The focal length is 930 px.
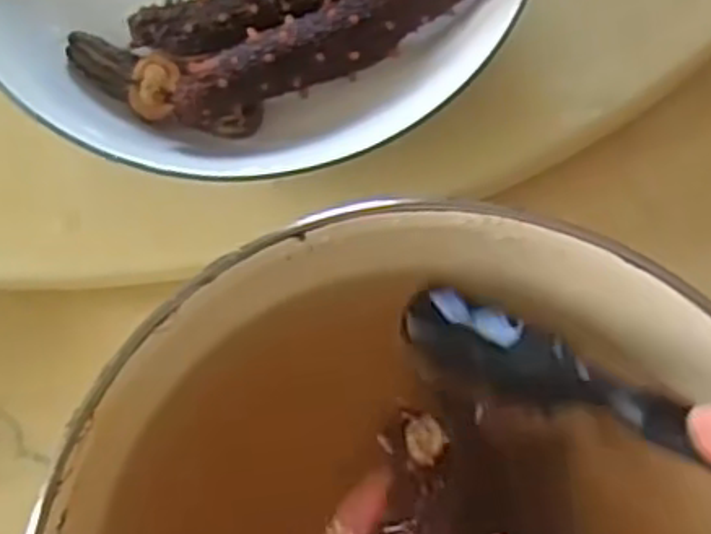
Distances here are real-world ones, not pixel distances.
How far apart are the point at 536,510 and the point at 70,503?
0.141m

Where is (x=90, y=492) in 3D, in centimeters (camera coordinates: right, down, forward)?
(-6.8, 5.7, 24.1)

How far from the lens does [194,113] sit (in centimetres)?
26.2

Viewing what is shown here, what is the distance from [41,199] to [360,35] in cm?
11.3

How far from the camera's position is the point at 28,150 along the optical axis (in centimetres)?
29.1

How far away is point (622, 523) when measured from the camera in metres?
0.288

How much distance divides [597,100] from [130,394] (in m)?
0.175

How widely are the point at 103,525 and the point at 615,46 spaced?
21.6 cm

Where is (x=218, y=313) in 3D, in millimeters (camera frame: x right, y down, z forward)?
(-37, 12, 250)

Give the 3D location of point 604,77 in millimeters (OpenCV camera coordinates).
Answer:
(81, -63, 307)

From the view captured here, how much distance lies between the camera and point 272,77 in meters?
0.267

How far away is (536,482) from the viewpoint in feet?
0.979

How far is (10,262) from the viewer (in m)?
0.288

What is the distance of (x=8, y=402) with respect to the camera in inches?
12.51

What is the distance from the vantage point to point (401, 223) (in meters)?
0.254

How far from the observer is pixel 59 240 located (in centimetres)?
29.0
